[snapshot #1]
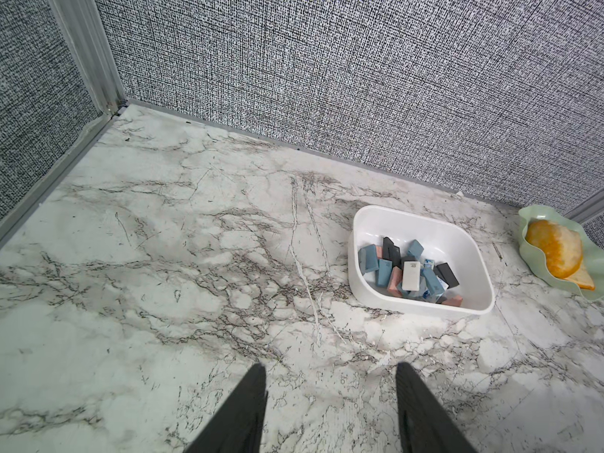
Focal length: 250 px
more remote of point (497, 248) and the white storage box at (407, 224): point (497, 248)
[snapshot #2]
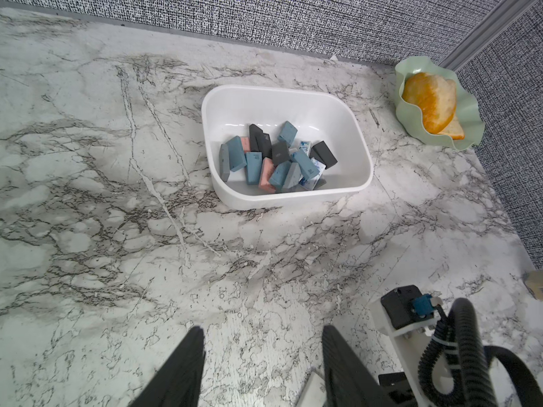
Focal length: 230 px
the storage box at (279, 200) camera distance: 0.29 meters
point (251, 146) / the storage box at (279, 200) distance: 0.10 meters
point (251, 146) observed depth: 0.34 meters
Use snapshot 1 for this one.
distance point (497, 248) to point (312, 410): 0.50 meters
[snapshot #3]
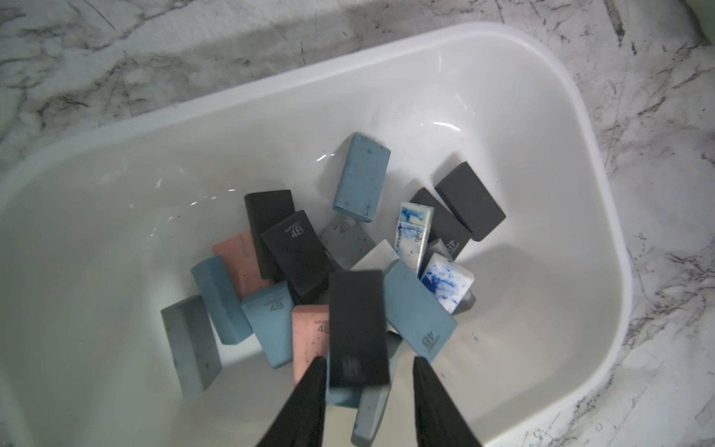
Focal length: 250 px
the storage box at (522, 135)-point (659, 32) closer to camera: the storage box at (522, 135)
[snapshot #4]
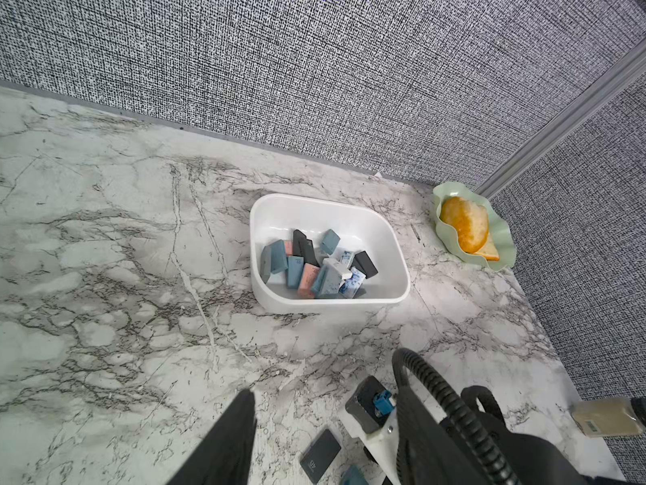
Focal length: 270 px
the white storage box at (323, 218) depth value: 0.45 meters
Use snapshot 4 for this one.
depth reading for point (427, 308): 0.49 meters
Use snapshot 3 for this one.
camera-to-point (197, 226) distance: 0.14 meters
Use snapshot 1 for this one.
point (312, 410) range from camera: 0.30 meters
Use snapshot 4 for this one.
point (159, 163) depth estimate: 0.41 meters
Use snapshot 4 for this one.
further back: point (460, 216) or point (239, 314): point (460, 216)
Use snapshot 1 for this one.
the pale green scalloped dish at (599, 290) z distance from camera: 0.46 meters
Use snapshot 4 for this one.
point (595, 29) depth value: 0.52 meters
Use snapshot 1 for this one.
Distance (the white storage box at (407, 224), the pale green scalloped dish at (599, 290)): 0.43 meters
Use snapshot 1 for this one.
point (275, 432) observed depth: 0.29 meters
